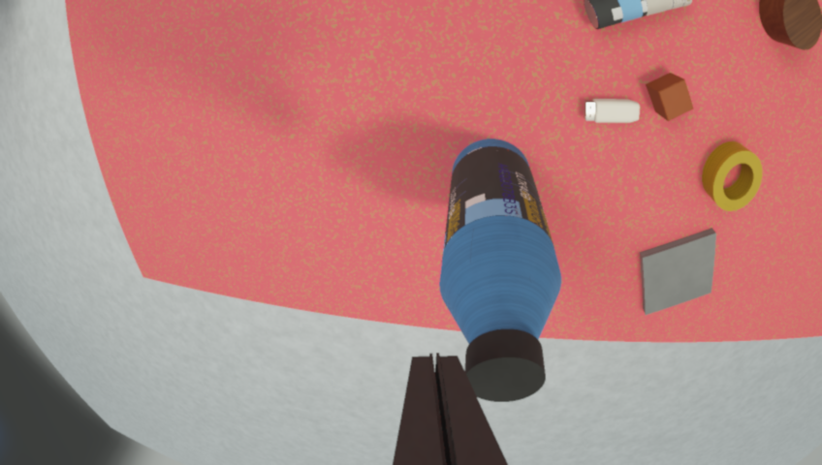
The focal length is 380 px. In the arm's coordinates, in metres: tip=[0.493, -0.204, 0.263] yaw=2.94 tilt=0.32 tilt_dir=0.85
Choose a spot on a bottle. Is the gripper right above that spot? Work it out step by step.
Bottle: pixel (498, 269)
Going straight down, the gripper lands at: (456, 148)
Offset right in the picture: about 0.021 m
Offset up in the picture: about 0.002 m
Picture right, in the arm's axes = (cos(yaw), sin(yaw)) = (cos(2.94), sin(2.94)) = (-0.980, 0.200)
Picture up, in the arm's axes = (-sin(yaw), cos(yaw)) = (-0.200, -0.980)
Move = offset right * picture right + offset up * picture up = 0.021 * (-0.980, 0.200) + 0.002 * (-0.200, -0.980) = (-0.021, 0.002) m
Goal = tip + move = (0.493, -0.204) + (-0.021, 0.002) = (0.472, -0.202) m
Length of the move = sqrt((-0.021)^2 + 0.002^2) = 0.021 m
Lined up (within 0.02 m)? 0.021 >= 0.02, so no
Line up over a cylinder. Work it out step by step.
Cylinder: pixel (780, 26)
Going straight down, the gripper lands at: (456, 148)
Offset right in the picture: about 0.219 m
Offset up in the picture: about 0.137 m
Picture right, in the arm's axes = (cos(yaw), sin(yaw)) = (cos(2.94), sin(2.94)) = (-0.980, 0.200)
Picture up, in the arm's axes = (-sin(yaw), cos(yaw)) = (-0.200, -0.980)
Move = offset right * picture right + offset up * picture up = 0.219 * (-0.980, 0.200) + 0.137 * (-0.200, -0.980) = (-0.242, -0.090) m
Goal = tip + move = (0.493, -0.204) + (-0.242, -0.090) = (0.251, -0.294) m
Length of the move = sqrt((-0.242)^2 + (-0.090)^2) = 0.258 m
Lined up already (within 0.02 m)? 0.258 >= 0.02, so no
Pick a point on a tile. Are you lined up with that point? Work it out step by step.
Tile: pixel (678, 271)
Going straight down, the gripper lands at: (456, 148)
Offset right in the picture: about 0.209 m
Offset up in the picture: about -0.085 m
Picture right, in the arm's axes = (cos(yaw), sin(yaw)) = (cos(2.94), sin(2.94)) = (-0.980, 0.200)
Picture up, in the arm's axes = (-sin(yaw), cos(yaw)) = (-0.200, -0.980)
Move = offset right * picture right + offset up * picture up = 0.209 * (-0.980, 0.200) + (-0.085) * (-0.200, -0.980) = (-0.188, 0.125) m
Goal = tip + move = (0.493, -0.204) + (-0.188, 0.125) = (0.305, -0.079) m
Length of the move = sqrt((-0.188)^2 + 0.125^2) = 0.226 m
Lined up (within 0.02 m)? 0.226 >= 0.02, so no
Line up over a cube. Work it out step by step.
Cube: pixel (670, 96)
Going straight down, the gripper lands at: (456, 148)
Offset right in the picture: about 0.135 m
Offset up in the picture: about 0.063 m
Picture right, in the arm's axes = (cos(yaw), sin(yaw)) = (cos(2.94), sin(2.94)) = (-0.980, 0.200)
Picture up, in the arm's axes = (-sin(yaw), cos(yaw)) = (-0.200, -0.980)
Move = offset right * picture right + offset up * picture up = 0.135 * (-0.980, 0.200) + 0.063 * (-0.200, -0.980) = (-0.145, -0.035) m
Goal = tip + move = (0.493, -0.204) + (-0.145, -0.035) = (0.348, -0.239) m
Length of the move = sqrt((-0.145)^2 + (-0.035)^2) = 0.149 m
Lined up already (within 0.02 m)? 0.149 >= 0.02, so no
